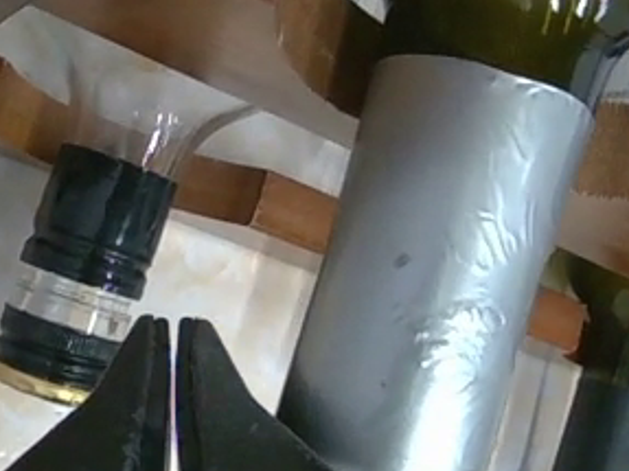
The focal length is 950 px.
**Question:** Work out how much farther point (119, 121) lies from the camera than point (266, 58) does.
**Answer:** approximately 8.9 cm

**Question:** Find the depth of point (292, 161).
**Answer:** approximately 28.7 cm

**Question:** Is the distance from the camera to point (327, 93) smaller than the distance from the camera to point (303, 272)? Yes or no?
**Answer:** yes

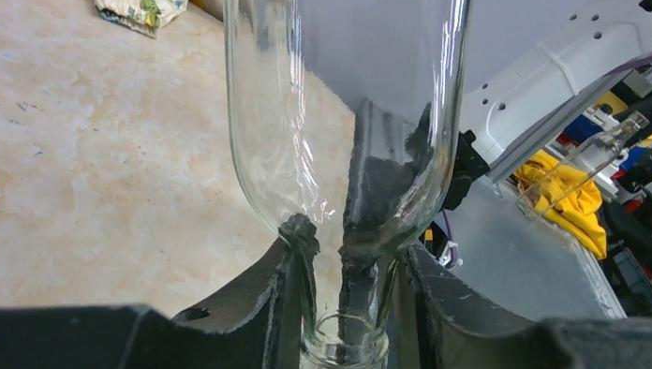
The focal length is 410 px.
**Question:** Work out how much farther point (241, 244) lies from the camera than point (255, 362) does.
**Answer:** approximately 31.7 cm

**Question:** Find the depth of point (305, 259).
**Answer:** approximately 10.8 cm

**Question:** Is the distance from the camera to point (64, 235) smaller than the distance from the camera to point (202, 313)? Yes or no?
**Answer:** no

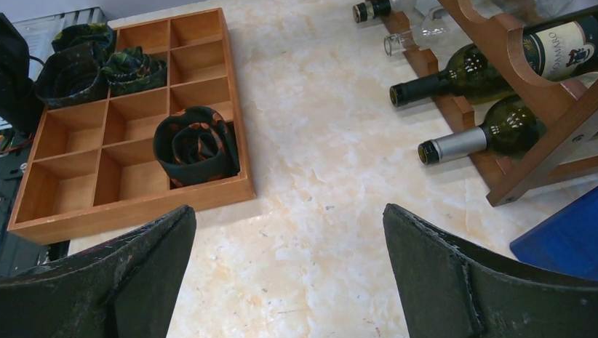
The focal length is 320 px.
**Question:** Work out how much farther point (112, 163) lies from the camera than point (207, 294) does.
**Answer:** approximately 6.7 cm

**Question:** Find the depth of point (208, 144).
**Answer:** approximately 36.0 cm

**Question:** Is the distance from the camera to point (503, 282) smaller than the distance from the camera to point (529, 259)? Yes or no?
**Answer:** yes

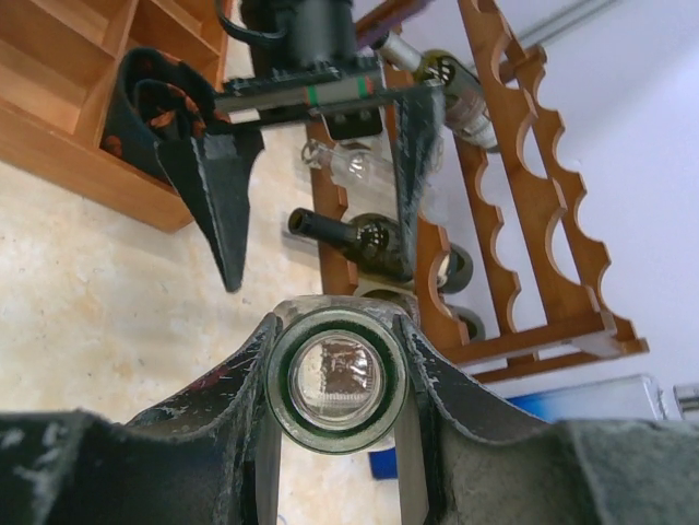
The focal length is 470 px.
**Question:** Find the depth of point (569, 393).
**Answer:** approximately 39.4 cm

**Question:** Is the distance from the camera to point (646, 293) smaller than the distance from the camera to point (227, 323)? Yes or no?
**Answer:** no

